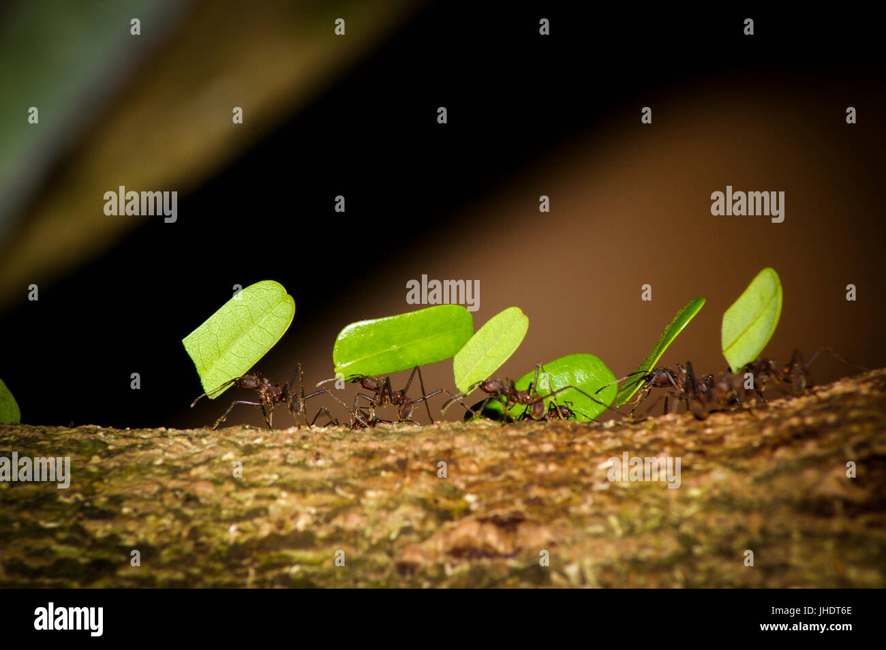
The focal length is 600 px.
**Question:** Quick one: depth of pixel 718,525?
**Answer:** 1.6 inches

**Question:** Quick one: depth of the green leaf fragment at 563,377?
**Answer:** 2.8 inches

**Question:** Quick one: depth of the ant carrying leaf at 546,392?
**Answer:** 2.8 inches

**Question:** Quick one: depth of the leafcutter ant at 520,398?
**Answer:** 2.8 inches

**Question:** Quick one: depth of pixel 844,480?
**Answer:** 1.6 inches

